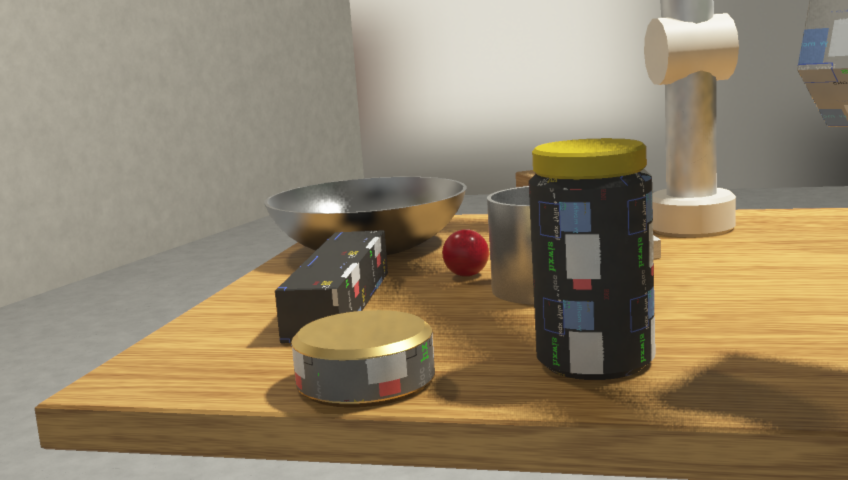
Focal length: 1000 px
additional distance the ball at column 465, row 252 beyond the box at column 332, row 281 (inches): 5
dist the bowl at column 368, row 197 to the ball at column 465, row 252 (inches): 10
Euclidean distance the jar at column 593, row 257 to the surface at column 511, row 252 (inches): 7
the jar at column 593, row 257 depth from viewpoint (inches): 22
the bowl at column 368, row 197 or the surface at column 74, row 378 farther away: surface at column 74, row 378
d(the surface at column 406, row 181, the surface at column 281, row 349) (inches): 16
viewer distance to the surface at column 81, row 180 (inches): 162
estimated depth of the surface at column 281, row 349 (inches): 27
